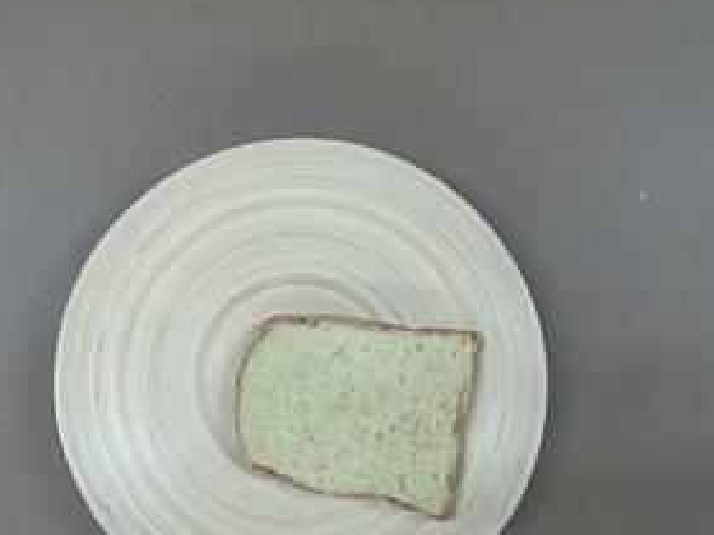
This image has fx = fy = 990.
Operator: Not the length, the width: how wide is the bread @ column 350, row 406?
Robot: About 0.139 m
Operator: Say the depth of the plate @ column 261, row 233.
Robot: About 0.622 m
